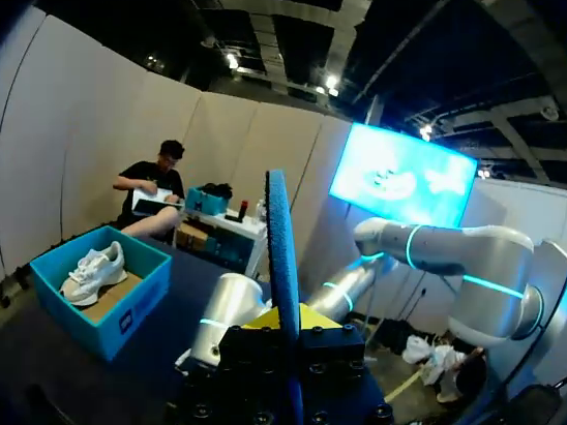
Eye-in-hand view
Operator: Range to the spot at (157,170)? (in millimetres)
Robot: 1633mm.
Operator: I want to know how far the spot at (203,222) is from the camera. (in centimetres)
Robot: 192.5cm.
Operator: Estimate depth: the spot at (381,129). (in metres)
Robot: 1.471m.
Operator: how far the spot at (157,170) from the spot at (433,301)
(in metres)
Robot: 3.122m.
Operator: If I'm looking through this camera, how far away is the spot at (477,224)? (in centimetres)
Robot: 173.5cm.
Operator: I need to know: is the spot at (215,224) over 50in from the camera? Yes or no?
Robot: Yes.
